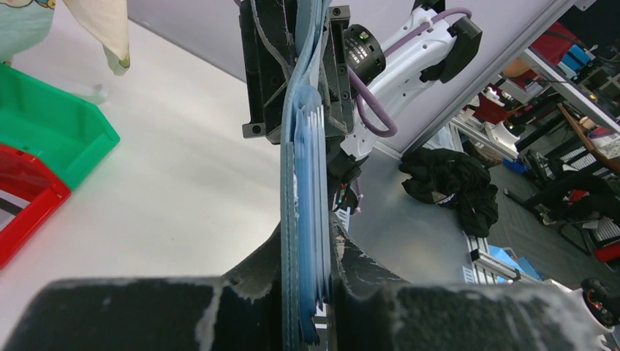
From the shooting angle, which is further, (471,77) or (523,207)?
(523,207)

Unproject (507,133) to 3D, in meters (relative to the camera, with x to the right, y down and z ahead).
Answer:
(0.854, -0.191, 1.396)

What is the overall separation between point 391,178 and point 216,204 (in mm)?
498

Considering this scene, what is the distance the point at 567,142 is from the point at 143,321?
207.06 inches

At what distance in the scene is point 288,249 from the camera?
8.9cm

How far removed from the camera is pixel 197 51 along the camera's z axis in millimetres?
855

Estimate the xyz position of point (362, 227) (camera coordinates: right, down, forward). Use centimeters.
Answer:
(10.5, 11.5, 70.6)

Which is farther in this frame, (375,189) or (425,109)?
(425,109)

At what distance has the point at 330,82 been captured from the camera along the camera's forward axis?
20.9cm

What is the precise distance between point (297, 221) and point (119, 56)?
478mm

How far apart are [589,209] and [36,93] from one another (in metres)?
4.43

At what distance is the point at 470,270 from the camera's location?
801 millimetres

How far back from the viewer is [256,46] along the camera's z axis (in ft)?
0.70

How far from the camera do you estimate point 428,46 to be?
1.250ft

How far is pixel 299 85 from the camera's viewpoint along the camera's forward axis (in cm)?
11.0

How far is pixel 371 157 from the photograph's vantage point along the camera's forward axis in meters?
0.89

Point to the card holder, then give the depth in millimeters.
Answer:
(300, 168), 99 millimeters

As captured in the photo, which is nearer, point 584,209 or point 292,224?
point 292,224
